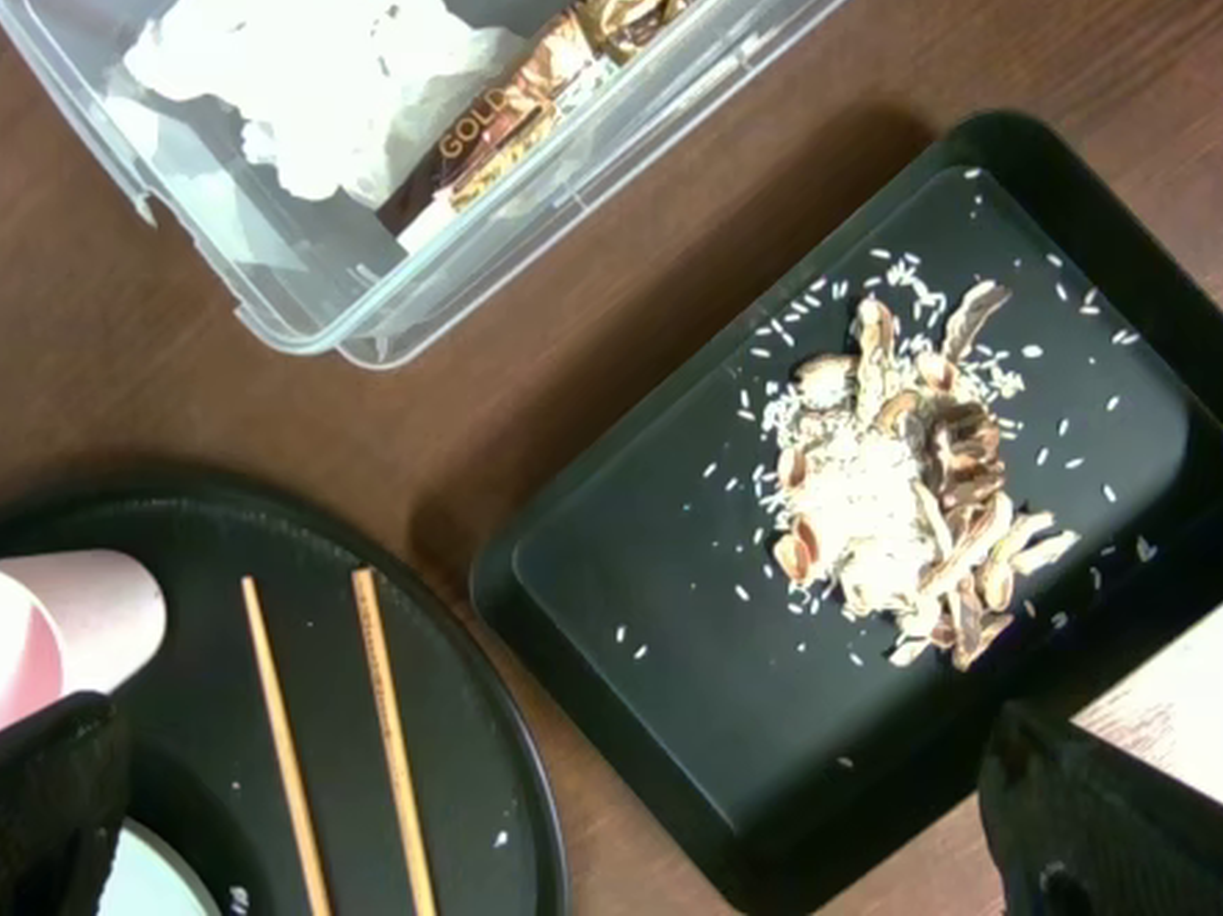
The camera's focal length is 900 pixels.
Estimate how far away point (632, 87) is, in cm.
29.0
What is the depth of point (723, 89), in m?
0.36
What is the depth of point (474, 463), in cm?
38.6
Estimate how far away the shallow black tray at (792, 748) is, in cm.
33.3
